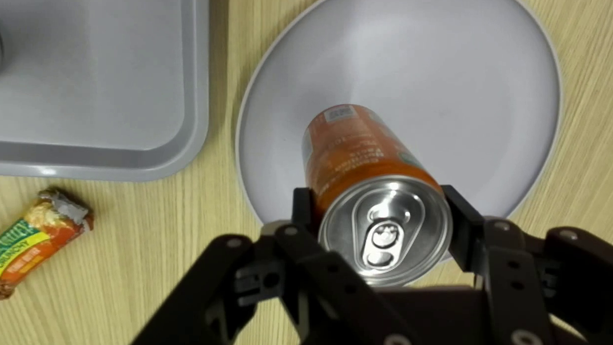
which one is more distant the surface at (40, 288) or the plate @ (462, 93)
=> The surface at (40, 288) is further.
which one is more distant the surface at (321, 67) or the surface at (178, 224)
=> The surface at (178, 224) is further.
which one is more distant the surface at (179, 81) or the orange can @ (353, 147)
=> The surface at (179, 81) is further.
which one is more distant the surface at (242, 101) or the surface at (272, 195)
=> The surface at (272, 195) is further.
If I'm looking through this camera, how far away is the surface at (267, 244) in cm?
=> The camera is 12.0 cm from the surface at (267, 244).
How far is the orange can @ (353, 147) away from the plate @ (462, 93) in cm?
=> About 17.2 cm apart.
